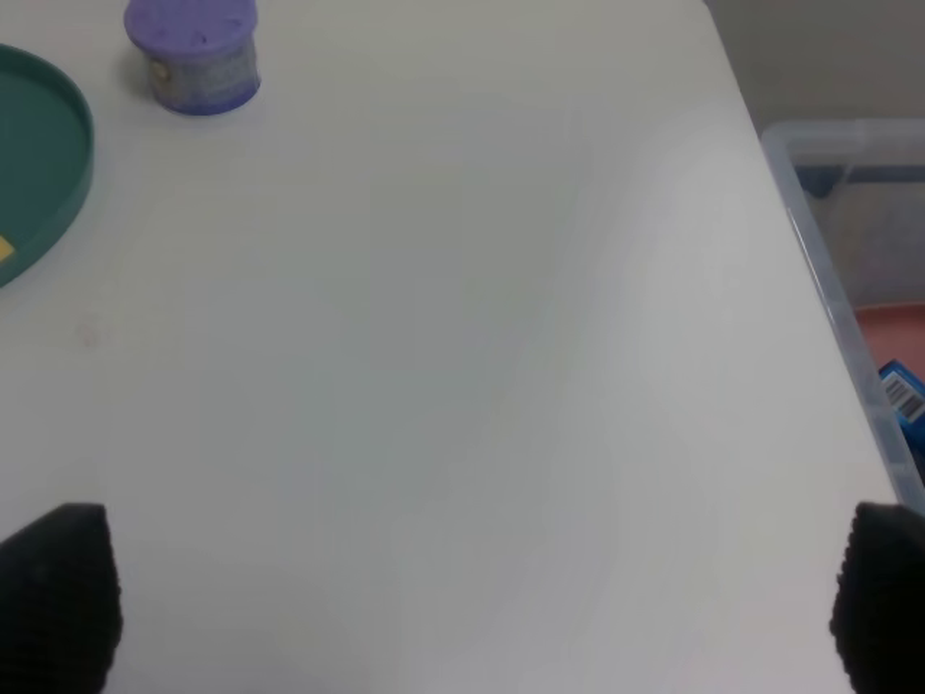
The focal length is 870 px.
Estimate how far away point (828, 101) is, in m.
0.740
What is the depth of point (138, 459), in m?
0.400
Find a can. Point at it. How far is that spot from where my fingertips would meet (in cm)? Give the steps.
Where the fingertips would meet: pixel (493, 575), depth ≈ 12.0 cm
Can: pixel (194, 42), depth ≈ 50.2 cm
Forward = object depth − fingertip depth = 50.2 − 12.0 = 38.2 cm
Right of the fingertips ≈ -15.6 cm
Down from the fingertips ≈ -20.7 cm
Distance = √(forward² + right² + down²) = √(38.2² + (-15.6)² + (-20.7)²) = 46.2 cm
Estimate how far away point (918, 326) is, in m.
0.684
